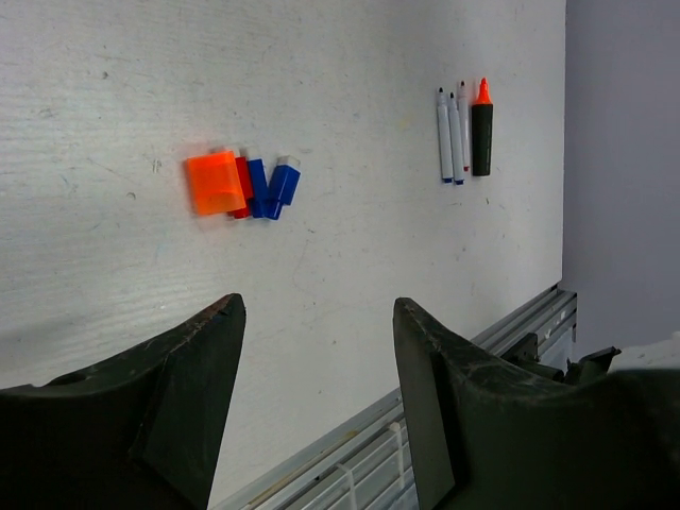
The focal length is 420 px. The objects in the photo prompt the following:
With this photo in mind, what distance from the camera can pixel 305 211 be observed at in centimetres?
28.4

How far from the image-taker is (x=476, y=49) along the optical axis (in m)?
0.43

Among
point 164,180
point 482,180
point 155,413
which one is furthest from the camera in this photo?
point 482,180

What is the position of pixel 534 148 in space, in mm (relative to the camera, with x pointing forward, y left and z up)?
(565, -277, 151)

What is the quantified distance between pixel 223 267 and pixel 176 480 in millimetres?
162

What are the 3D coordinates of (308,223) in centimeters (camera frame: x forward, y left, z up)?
(28.7, 1.6, 2.4)

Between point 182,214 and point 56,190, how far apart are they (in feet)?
0.19

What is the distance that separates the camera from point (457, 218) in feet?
1.41

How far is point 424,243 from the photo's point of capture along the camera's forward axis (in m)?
0.39

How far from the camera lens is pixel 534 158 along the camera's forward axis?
56.8cm

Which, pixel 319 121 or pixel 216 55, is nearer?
pixel 216 55

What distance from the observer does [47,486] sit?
0.178 feet

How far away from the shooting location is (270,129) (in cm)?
25.8

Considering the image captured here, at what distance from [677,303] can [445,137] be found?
1.710ft

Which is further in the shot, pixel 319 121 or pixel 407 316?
pixel 319 121

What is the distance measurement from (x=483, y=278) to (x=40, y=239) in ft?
1.42

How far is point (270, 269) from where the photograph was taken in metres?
0.27

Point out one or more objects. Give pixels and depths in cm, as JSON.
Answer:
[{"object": "orange highlighter", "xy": [482, 133], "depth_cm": 42.7}, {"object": "red cap", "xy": [245, 188], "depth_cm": 23.4}, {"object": "orange cap", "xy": [216, 182], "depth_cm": 21.5}]
